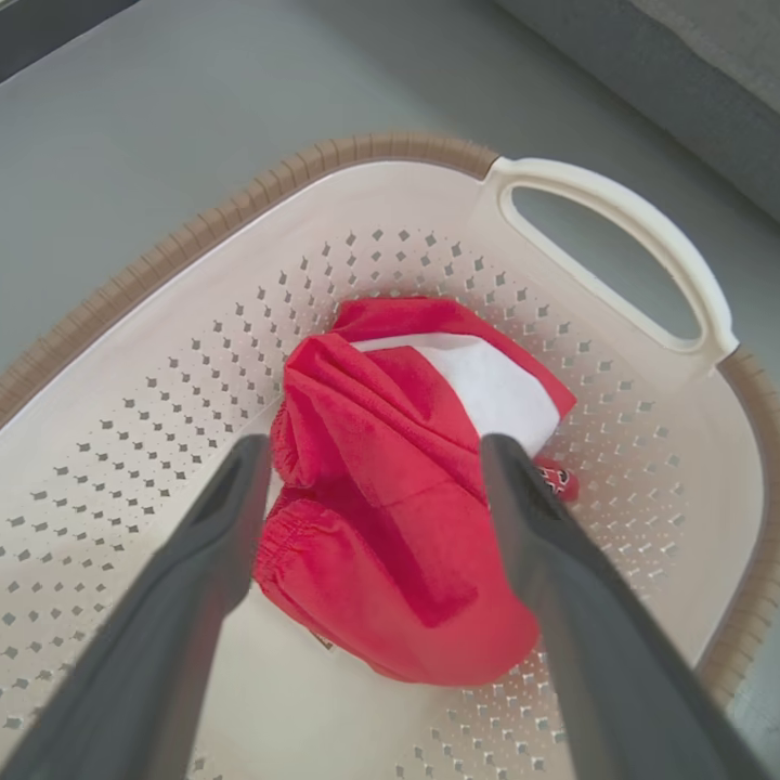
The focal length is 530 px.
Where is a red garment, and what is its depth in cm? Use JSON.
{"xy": [389, 521], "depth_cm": 22.9}
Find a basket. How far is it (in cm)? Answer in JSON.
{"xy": [53, 359], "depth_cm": 17.9}
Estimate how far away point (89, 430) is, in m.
0.214
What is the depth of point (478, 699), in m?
0.249
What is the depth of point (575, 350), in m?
0.246
